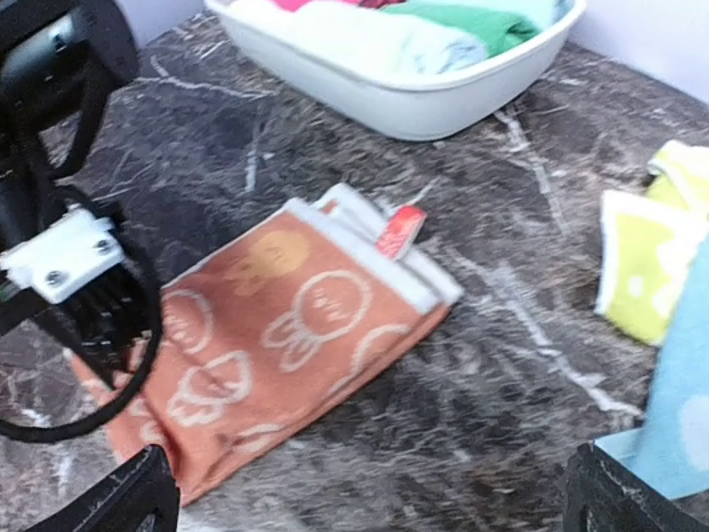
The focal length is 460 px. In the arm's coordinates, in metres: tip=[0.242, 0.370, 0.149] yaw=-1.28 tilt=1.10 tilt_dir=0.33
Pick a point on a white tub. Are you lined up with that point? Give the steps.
White tub: pixel (413, 108)
Going straight down, the gripper lands at: (390, 515)
Offset right in the picture ≈ 0.025 m
Offset up in the picture ≈ 0.254 m
Picture right, in the arm's axes = (cos(yaw), sin(yaw)) = (cos(-1.28), sin(-1.28)) = (0.287, -0.958)
Picture up, in the arm's axes = (-sin(yaw), cos(yaw)) = (0.958, 0.287)
Move = offset right · picture right + offset up · picture up = 0.025 · (0.287, -0.958) + 0.254 · (0.958, 0.287) = (0.251, 0.049) m
Target = tip + move = (0.242, 0.370) + (0.251, 0.049) = (0.493, 0.419) m
Distance to move = √(0.251² + 0.049²) = 0.256 m
Lined up (within 0.02 m)? 0.256 ≥ 0.02, so no
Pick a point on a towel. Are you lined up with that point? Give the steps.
Towel: pixel (295, 312)
Going straight down, the gripper lands at: (390, 515)
Offset right in the picture ≈ -0.053 m
Offset up in the picture ≈ 0.113 m
Picture right, in the arm's axes = (cos(yaw), sin(yaw)) = (cos(-1.28), sin(-1.28)) = (0.287, -0.958)
Picture up, in the arm's axes = (-sin(yaw), cos(yaw)) = (0.958, 0.287)
Move = offset right · picture right + offset up · picture up = -0.053 · (0.287, -0.958) + 0.113 · (0.958, 0.287) = (0.093, 0.083) m
Target = tip + move = (0.242, 0.370) + (0.093, 0.083) = (0.335, 0.453) m
Distance to move = √(0.093² + 0.083²) = 0.125 m
Lined up (within 0.02 m)? 0.125 ≥ 0.02, so no
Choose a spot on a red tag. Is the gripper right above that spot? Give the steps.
Red tag: pixel (399, 235)
Going straight down, the gripper lands at: (390, 515)
Offset right in the picture ≈ 0.009 m
Offset up in the picture ≈ 0.154 m
Picture right, in the arm's axes = (cos(yaw), sin(yaw)) = (cos(-1.28), sin(-1.28)) = (0.287, -0.958)
Picture up, in the arm's axes = (-sin(yaw), cos(yaw)) = (0.958, 0.287)
Move = offset right · picture right + offset up · picture up = 0.009 · (0.287, -0.958) + 0.154 · (0.958, 0.287) = (0.150, 0.036) m
Target = tip + move = (0.242, 0.370) + (0.150, 0.036) = (0.392, 0.406) m
Distance to move = √(0.150² + 0.036²) = 0.154 m
Lined up (within 0.02 m)? 0.154 ≥ 0.02, so no
